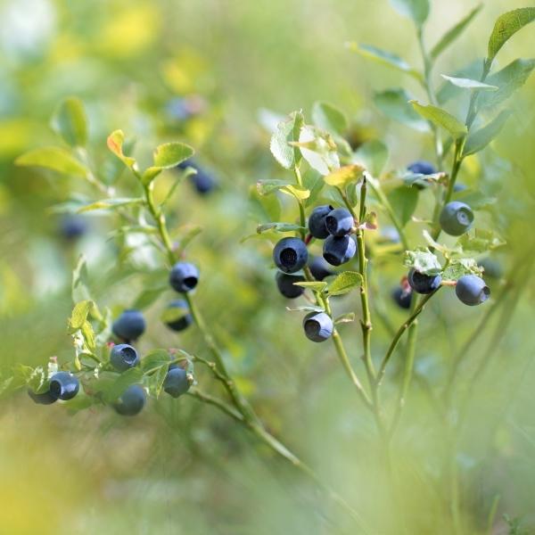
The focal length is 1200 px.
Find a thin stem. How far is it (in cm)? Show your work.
Position in the image: (400, 335)
Opposite edges: (377, 385), (435, 290)
Span in pixels = √((435 − 377)² + (385 − 290)²) = 111 px
True span ≈ 2.5 cm
Depth = focal length × true span / span in pixels = 1200 × 2.5 / 111 = 27.0 cm
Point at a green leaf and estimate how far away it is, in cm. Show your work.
Position in the image: (384, 58)
Opposite edges: (348, 43), (421, 75)
Span in pixels = √((421 − 348)² + (75 − 43)²) = 80 px
True span ≈ 2.1 cm
Depth = focal length × true span / span in pixels = 1200 × 2.1 / 80 = 31.5 cm
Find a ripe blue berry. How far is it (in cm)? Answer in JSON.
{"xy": [456, 218], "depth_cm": 26.6}
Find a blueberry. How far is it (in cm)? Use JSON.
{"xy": [472, 290], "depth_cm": 25.8}
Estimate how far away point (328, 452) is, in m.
0.364
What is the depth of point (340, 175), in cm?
25.3
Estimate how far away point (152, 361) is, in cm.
27.2
